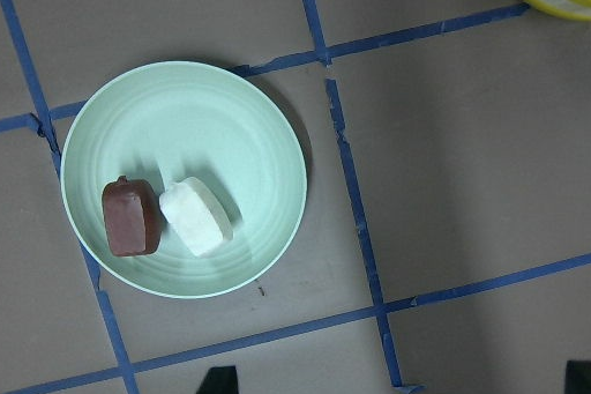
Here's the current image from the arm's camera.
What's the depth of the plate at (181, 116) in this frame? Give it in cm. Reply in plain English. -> Along the camera's viewing axis, the plate at (181, 116) is 45.4 cm out.
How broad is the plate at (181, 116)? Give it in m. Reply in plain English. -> In reality, the plate at (181, 116) is 0.199 m wide.
